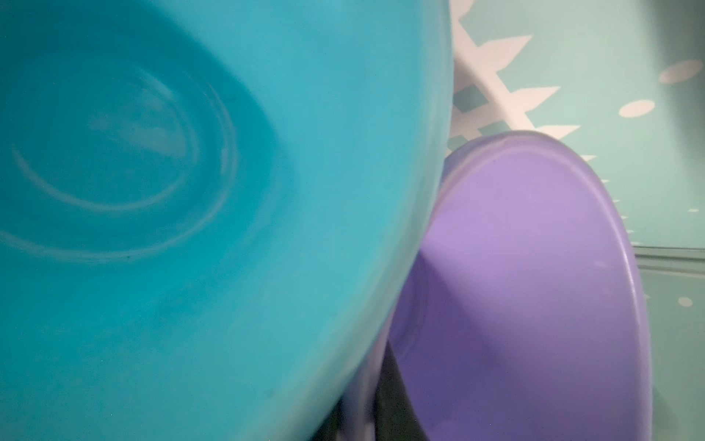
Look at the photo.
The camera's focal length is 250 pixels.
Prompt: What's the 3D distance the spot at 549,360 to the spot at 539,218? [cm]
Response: 9.3

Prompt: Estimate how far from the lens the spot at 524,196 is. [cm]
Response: 13.2

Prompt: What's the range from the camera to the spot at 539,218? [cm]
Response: 14.2

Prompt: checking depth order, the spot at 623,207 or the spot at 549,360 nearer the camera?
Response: spot at 549,360

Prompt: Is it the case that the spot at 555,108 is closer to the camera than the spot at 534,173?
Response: nope

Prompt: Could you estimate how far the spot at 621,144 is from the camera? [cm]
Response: 26.0

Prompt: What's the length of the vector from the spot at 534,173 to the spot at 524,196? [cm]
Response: 1.9

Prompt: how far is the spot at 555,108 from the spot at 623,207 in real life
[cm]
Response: 25.1

